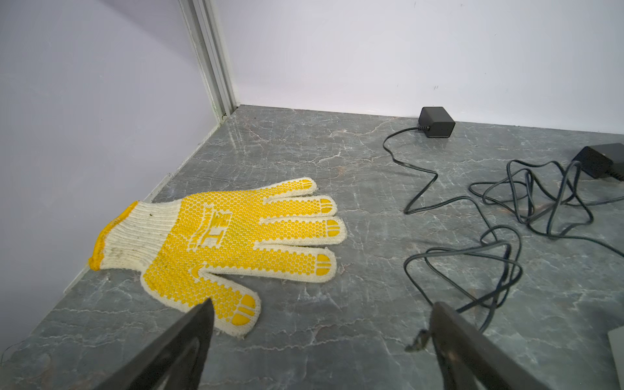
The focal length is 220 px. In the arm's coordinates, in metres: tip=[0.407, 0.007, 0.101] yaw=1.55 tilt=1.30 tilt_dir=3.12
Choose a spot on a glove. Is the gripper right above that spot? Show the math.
Glove: at (193, 237)
Going straight down, the gripper lands at: (315, 370)
Offset right in the image: about -0.120 m
Offset up in the image: about 0.100 m
Image right, in the arm's axes = (cos(yaw), sin(yaw)) = (cos(1.55), sin(1.55)) = (0.021, 1.000)
Image up, in the arm's axes = (-sin(yaw), cos(yaw)) = (-1.000, 0.021)
Move = offset right * image right + offset up * image up = -0.120 * (0.021, 1.000) + 0.100 * (-1.000, 0.021) = (-0.103, -0.118) m
New position = tip + move = (0.407, 0.007) + (-0.103, -0.118) = (0.304, -0.111) m
Length of the move = sqrt((-0.103)^2 + (-0.118)^2) = 0.157 m
Lined up (within 0.02 m)? 0.157 >= 0.02, so no
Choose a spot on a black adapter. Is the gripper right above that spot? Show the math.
Black adapter: at (434, 118)
Going straight down, the gripper lands at: (315, 370)
Offset right in the image: about 0.184 m
Offset up in the image: about 0.282 m
Image right, in the arm's axes = (cos(yaw), sin(yaw)) = (cos(1.55), sin(1.55)) = (0.021, 1.000)
Image up, in the arm's axes = (-sin(yaw), cos(yaw)) = (-1.000, 0.021)
Move = offset right * image right + offset up * image up = 0.184 * (0.021, 1.000) + 0.282 * (-1.000, 0.021) = (-0.278, 0.190) m
New position = tip + move = (0.407, 0.007) + (-0.278, 0.190) = (0.129, 0.197) m
Length of the move = sqrt((-0.278)^2 + 0.190^2) = 0.337 m
Lined up (within 0.02 m)? 0.337 >= 0.02, so no
